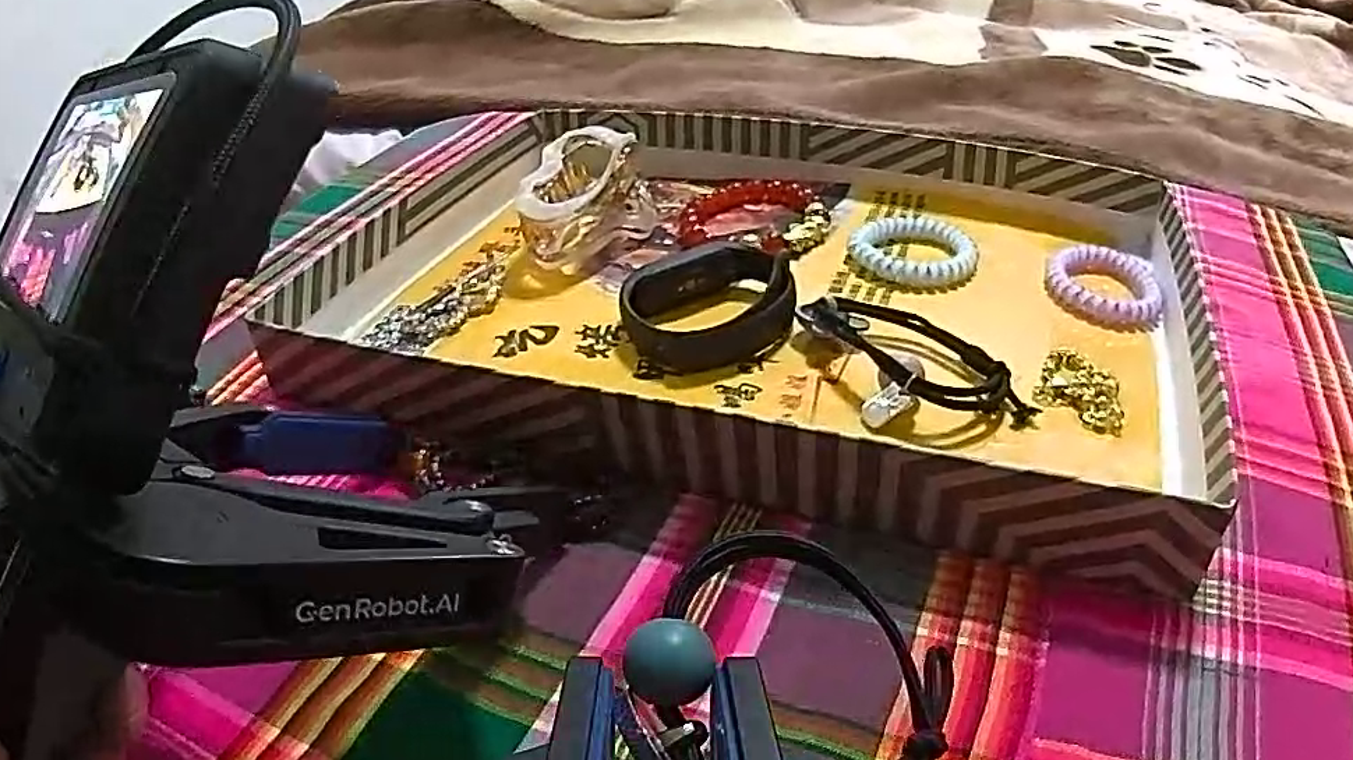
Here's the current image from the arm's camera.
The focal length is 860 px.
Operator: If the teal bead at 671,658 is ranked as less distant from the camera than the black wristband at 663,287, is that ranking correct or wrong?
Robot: Correct.
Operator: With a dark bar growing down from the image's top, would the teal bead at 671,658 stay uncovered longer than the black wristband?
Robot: Yes.
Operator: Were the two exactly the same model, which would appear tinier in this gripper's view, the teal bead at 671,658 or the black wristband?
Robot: The black wristband.
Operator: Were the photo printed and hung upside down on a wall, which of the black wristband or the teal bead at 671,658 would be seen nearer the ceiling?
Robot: The teal bead.
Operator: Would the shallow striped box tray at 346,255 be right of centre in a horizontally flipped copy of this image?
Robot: Yes.
